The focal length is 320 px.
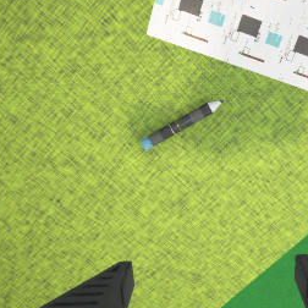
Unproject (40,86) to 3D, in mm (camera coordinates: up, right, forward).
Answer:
(81, -132, 420)

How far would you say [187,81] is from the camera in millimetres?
393

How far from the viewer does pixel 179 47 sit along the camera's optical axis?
38.3 centimetres

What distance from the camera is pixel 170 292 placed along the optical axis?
484 mm

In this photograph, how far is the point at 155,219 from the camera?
45.2 cm

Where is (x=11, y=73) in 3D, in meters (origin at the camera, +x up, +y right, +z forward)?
(0.094, -0.165, 0.421)

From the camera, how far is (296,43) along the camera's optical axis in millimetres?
361

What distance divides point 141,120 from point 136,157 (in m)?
0.05

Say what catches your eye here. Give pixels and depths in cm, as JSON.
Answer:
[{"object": "marker", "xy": [180, 125], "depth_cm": 39.4}]

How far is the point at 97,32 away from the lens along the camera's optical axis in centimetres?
39.3

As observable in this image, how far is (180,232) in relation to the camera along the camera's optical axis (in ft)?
1.49

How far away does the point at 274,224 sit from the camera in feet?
1.41
